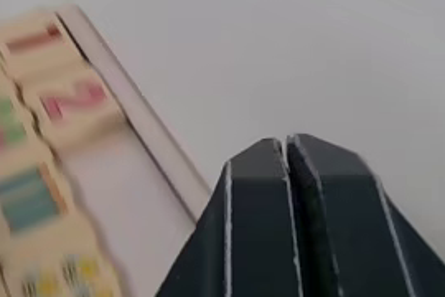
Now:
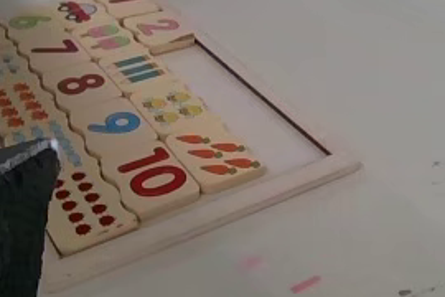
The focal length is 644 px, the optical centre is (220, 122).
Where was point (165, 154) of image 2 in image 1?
out of view
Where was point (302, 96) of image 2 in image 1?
hidden
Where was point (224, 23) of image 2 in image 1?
[176, 83]
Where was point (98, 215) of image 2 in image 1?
out of view
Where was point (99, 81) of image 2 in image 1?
out of view
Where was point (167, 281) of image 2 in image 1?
out of view
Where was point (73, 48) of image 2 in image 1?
out of view
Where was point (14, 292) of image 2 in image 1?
on the gripper
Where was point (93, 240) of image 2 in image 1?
out of view
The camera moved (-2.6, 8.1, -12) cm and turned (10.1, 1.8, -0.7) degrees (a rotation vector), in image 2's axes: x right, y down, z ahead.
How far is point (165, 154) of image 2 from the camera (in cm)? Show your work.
Match in image 1: out of view, so can't triangulate
Depth: about 25.3 cm
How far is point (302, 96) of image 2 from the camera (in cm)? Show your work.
Match in image 1: hidden, so can't triangulate
Depth: about 29.6 cm
